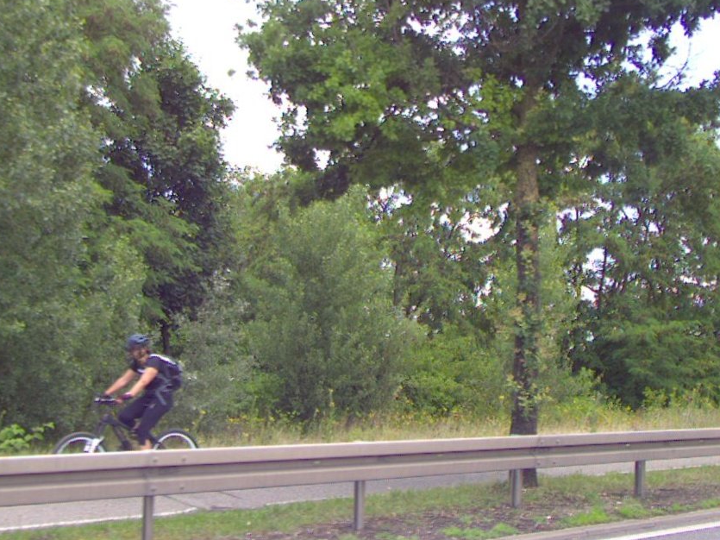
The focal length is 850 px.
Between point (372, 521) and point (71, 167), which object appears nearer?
point (372, 521)

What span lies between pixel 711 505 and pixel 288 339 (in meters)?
9.84

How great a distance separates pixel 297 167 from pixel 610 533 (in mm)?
6415

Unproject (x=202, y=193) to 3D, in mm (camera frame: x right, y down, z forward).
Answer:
(-4508, -2086, 24048)

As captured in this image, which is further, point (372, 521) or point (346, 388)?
point (346, 388)

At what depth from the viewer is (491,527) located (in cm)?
734

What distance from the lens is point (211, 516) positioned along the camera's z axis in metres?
7.33

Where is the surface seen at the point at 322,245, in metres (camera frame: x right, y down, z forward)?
(-0.79, -0.48, 17.56)

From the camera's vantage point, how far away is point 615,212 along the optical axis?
111 ft

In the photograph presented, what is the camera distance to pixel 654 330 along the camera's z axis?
2868cm

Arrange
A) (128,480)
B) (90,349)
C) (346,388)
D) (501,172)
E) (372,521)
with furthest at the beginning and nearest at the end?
(346,388) → (90,349) → (501,172) → (372,521) → (128,480)

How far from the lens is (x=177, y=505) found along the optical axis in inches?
314

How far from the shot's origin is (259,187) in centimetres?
3028

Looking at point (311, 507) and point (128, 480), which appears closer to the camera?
point (128, 480)

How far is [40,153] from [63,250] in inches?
88.2

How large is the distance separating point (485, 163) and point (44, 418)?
25.1 ft

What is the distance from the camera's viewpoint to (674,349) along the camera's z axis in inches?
1295

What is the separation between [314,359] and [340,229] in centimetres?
259

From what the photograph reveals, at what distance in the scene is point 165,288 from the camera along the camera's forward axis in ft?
75.2

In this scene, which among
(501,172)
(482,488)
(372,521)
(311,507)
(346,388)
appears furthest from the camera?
(346,388)

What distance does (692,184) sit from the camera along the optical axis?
30.7 m

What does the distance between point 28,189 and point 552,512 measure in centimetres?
807

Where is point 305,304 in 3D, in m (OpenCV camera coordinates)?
(-1.17, 0.69, 17.99)
